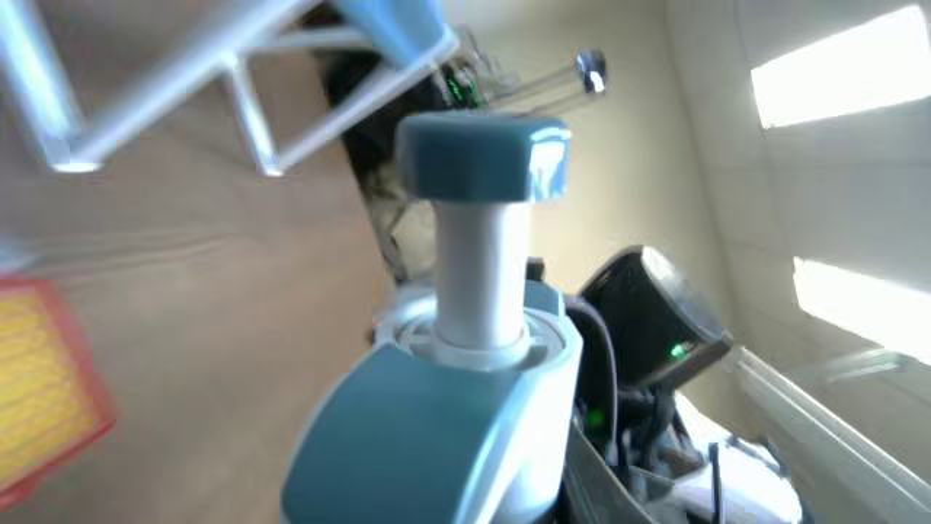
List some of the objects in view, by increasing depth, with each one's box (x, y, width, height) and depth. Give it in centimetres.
- yellow and red box: [0, 278, 115, 233], 27.5 cm
- white metal frame: [0, 0, 458, 176], 31.9 cm
- white metal frame: [732, 348, 199, 175], 223.6 cm

